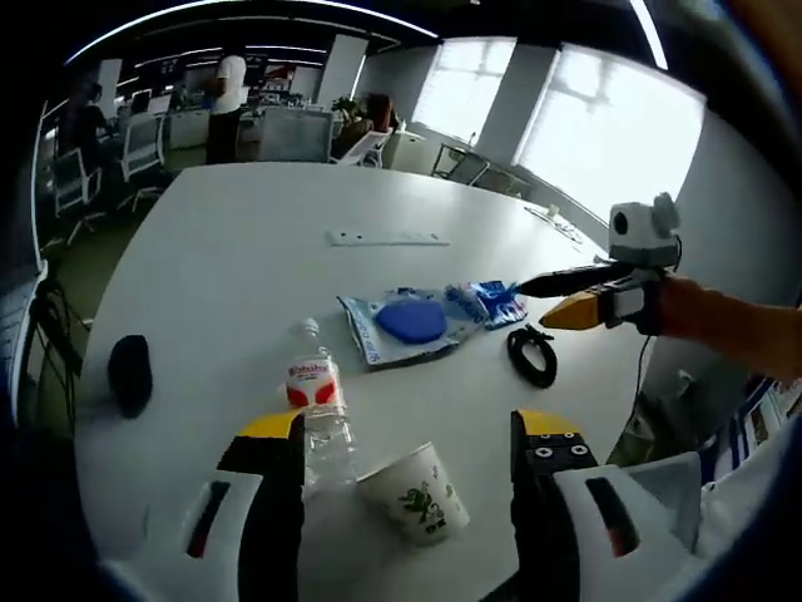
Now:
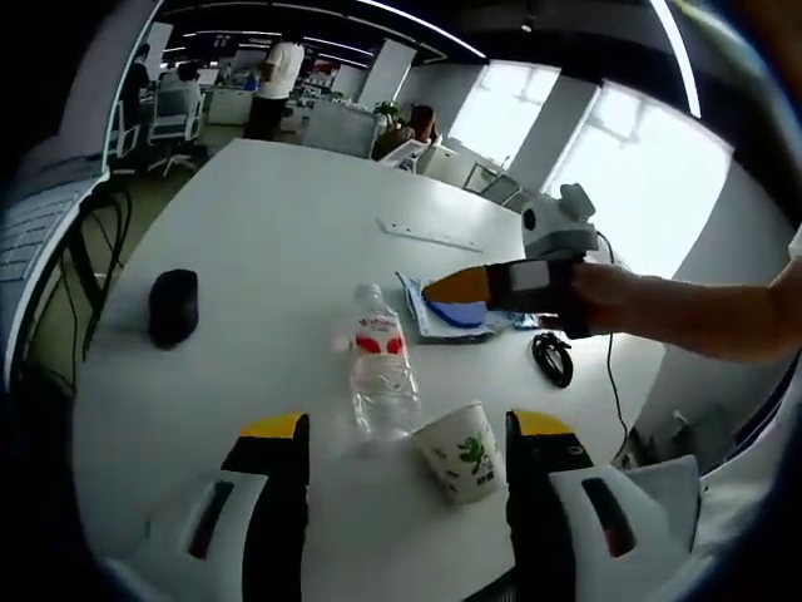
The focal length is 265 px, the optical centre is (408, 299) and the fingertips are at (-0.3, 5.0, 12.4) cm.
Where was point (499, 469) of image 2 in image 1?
[452, 514]
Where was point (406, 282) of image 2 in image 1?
[349, 305]
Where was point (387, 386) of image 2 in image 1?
[322, 438]
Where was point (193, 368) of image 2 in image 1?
[156, 431]
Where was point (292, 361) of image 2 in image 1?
[240, 413]
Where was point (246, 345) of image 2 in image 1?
[198, 402]
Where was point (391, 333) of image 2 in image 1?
[320, 380]
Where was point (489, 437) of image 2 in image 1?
[439, 481]
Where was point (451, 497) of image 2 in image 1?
[408, 539]
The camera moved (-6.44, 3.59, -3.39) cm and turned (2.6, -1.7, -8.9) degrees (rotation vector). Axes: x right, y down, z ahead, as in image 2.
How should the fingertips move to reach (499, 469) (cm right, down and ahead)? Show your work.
Match in image 1: (452, 514)
Lens distortion: too large to triangulate
Depth ≈ 17.9 cm
Right of the camera ≈ 7.7 cm
Down from the camera ≈ 14.3 cm
From the fingertips = (right, down, depth) − fingertips = (7.7, 14.3, 17.9) − (-0.3, 5.0, 12.4) = (8.0, 9.3, 5.5) cm
Would closing now pinch that exact spot? no
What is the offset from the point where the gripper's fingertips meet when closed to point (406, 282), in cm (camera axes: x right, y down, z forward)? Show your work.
Match in image 1: (349, 305)
Lens distortion: small
Corrected for the turn = (349, 305) rotated by (-2.6, 1.7, 8.9) degrees = (356, 308)
Disparity in x = 356 − 406 = -50 px
Pixels from centre = 356 − 408 = -52 px
Depth = (focal length × move right − pixels from centre × move ahead) / disparity = (265 × (-6.44) − (-52) × (-3.39)) / (-50) = (-1706.6 − 176.28) / (-50) = -1882.88 / (-50) = 37.7 cm
Right of the camera = (x − centre x) × depth / focal length = (406 − 408) × 37.7 / 265 = -0.3 cm
Down from the camera = (y − centre y) × depth / focal length = (282 − 299) × 37.7 / 265 = -2.4 cm
From the fingertips = (right, down, depth) − fingertips = (-0.3, -2.4, 37.7) − (-0.3, 5.0, 12.4) = (0.0, -7.4, 25.3) cm
Would closing now pinch that exact spot? no
